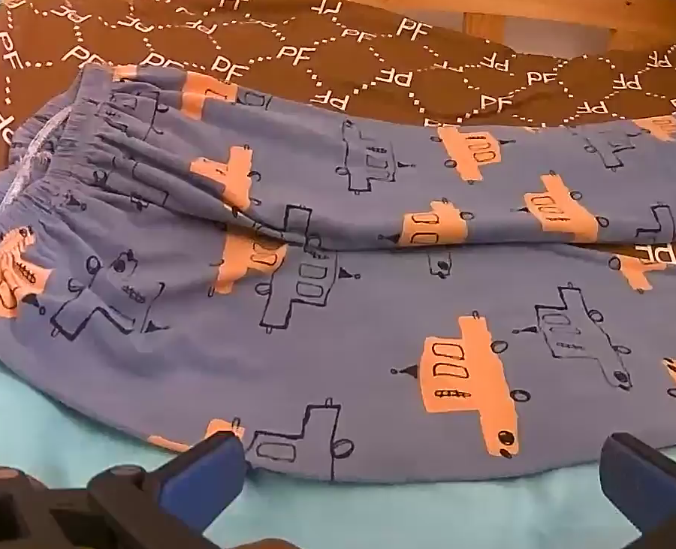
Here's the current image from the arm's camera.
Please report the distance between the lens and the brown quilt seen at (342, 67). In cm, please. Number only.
49
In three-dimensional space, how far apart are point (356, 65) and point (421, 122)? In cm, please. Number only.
8
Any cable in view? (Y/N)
N
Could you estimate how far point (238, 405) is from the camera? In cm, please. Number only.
23
